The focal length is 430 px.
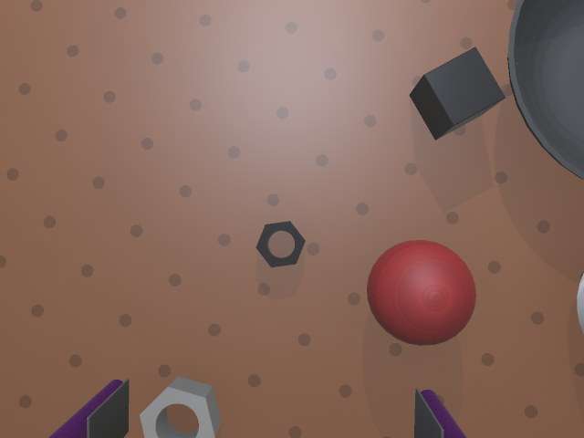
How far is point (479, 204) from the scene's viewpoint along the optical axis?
0.872 feet

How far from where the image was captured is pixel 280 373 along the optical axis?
0.26 meters

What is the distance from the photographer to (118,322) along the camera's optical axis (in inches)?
10.49

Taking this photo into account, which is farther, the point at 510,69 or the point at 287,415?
the point at 287,415

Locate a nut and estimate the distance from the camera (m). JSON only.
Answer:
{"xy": [265, 244], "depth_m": 0.254}

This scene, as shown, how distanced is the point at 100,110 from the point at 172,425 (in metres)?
0.20

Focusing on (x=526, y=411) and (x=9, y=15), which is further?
(x=9, y=15)

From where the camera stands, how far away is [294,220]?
268 millimetres

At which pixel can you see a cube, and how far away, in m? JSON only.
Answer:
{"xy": [455, 93], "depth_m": 0.237}

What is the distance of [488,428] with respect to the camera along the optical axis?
0.26 metres

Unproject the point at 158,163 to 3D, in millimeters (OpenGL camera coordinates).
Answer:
(-84, 35, -272)

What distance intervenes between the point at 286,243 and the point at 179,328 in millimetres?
84

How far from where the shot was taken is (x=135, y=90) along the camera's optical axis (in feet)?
0.90

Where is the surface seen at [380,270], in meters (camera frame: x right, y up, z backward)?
(0.046, -0.027, -0.226)

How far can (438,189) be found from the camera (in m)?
0.27

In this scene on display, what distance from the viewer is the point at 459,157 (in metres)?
0.27

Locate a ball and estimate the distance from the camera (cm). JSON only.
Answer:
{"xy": [421, 292], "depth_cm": 20.8}

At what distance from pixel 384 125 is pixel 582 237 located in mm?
139

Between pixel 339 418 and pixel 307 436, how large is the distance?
0.02 m
